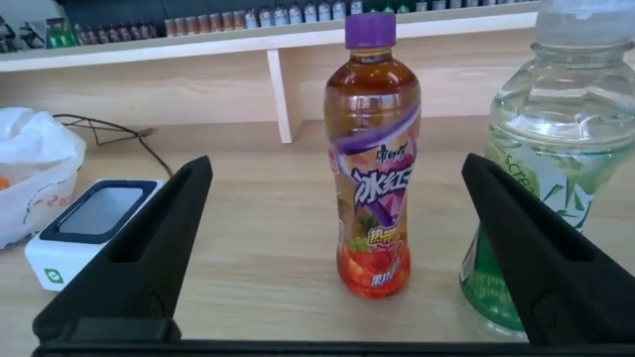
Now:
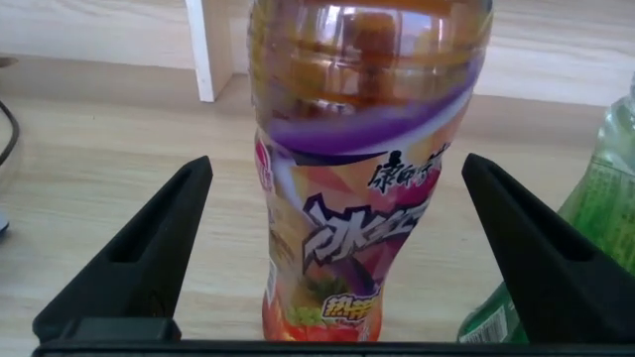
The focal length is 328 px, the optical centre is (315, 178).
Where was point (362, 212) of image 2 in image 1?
[375, 173]
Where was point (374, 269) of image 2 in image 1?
[390, 209]
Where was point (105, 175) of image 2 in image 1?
[229, 195]
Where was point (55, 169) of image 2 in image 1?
hidden
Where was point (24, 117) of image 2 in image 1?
[171, 165]
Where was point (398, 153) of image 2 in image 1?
[384, 145]
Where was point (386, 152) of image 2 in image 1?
[379, 145]
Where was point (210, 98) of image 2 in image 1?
[289, 140]
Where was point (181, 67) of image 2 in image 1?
[267, 121]
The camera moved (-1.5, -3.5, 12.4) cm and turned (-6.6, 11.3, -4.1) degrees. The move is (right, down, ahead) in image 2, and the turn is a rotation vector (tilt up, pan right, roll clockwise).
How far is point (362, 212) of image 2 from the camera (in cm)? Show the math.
In image 1: (375, 173)
Lens distortion: small
Corrected for the turn = (375, 173) rotated by (6.6, -11.3, 4.1) degrees = (311, 137)
Parallax in y = 137 - 212 = -75 px
Pixels from centre = 137 - 178 = -41 px
Depth = (focal length * move down - pixels from centre * move ahead) / parallax = (328 * (-3.5) - (-41) * 12.4) / (-75) = (-1148 - (-508.4)) / (-75) = -639.6 / (-75) = 8.5 cm
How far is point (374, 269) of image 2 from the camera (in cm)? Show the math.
In image 1: (390, 209)
Lens distortion: small
Corrected for the turn = (390, 209) rotated by (6.6, -11.3, 4.1) degrees = (323, 174)
Parallax in y = 174 - 269 = -95 px
Pixels from centre = 174 - 178 = -4 px
Depth = (focal length * move down - pixels from centre * move ahead) / parallax = (328 * (-3.5) - (-4) * 12.4) / (-95) = (-1148 - (-49.6)) / (-95) = -1098.4 / (-95) = 11.6 cm
